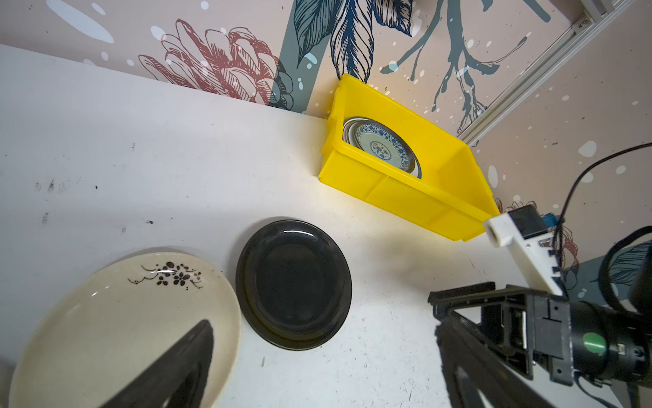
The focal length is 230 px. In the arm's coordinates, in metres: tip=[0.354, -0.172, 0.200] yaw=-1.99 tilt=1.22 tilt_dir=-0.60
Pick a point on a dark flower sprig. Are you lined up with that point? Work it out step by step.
Dark flower sprig: pixel (179, 275)
Where the gripper would land, going straight down: (239, 378)
Offset right in the picture: about -0.081 m
Offset up in the picture: about 0.082 m
Picture right, in the arm's axes = (cos(yaw), sin(yaw)) = (cos(-1.99), sin(-1.99)) = (-0.407, -0.913)
Picture up, in the arm's axes = (-sin(yaw), cos(yaw)) = (0.913, -0.407)
Move = offset right * picture right + offset up * picture up = -0.081 * (-0.407, -0.913) + 0.082 * (0.913, -0.407) = (0.108, 0.041) m
New position = tip + move = (0.354, -0.172) + (0.108, 0.041) = (0.462, -0.131) m
Length of the move = sqrt(0.108^2 + 0.041^2) = 0.116 m
Lined up (within 0.02 m)? 0.116 >= 0.02, so no
